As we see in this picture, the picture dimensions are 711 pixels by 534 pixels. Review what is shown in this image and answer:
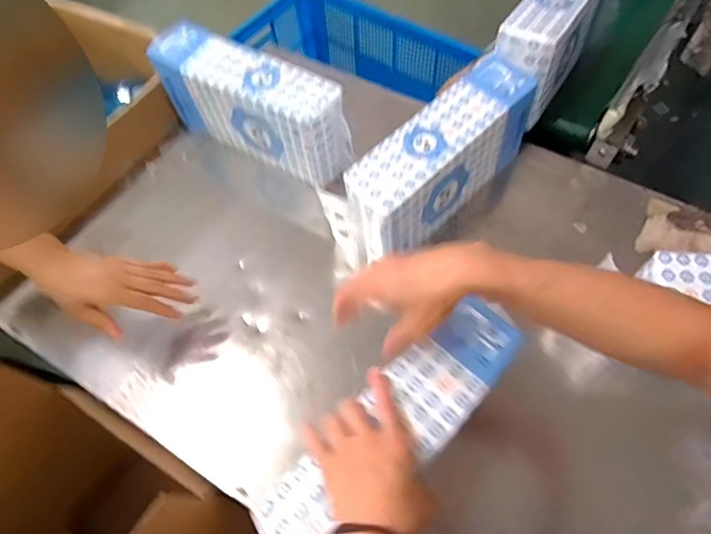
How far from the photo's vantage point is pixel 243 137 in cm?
84.4

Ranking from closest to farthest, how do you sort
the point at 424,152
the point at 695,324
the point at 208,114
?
1. the point at 695,324
2. the point at 424,152
3. the point at 208,114

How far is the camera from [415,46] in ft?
5.788

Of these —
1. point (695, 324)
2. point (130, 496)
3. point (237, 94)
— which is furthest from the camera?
point (130, 496)

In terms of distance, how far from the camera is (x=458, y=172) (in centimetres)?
69.4

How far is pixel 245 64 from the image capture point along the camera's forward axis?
2.535 ft

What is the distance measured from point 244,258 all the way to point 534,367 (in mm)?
595

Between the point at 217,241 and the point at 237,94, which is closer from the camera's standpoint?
the point at 237,94

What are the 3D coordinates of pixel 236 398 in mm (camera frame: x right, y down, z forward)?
(-165, 183, 668)

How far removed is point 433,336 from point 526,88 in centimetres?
42.8

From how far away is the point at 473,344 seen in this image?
512mm

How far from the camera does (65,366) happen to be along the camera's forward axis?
2.317ft

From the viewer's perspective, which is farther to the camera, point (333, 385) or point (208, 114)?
point (208, 114)

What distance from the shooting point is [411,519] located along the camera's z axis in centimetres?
38.5

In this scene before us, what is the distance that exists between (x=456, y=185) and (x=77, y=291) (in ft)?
1.737

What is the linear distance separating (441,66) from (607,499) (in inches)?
58.27

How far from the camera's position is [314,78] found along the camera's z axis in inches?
28.96

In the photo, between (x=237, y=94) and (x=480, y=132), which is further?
(x=237, y=94)

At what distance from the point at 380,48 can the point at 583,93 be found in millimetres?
1049

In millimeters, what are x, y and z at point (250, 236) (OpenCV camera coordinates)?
(-214, -63, 987)

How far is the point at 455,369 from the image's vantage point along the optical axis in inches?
19.71

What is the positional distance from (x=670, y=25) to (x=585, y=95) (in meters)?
0.197

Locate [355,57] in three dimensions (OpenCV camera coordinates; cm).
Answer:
(0.4, -89.2, 202.1)
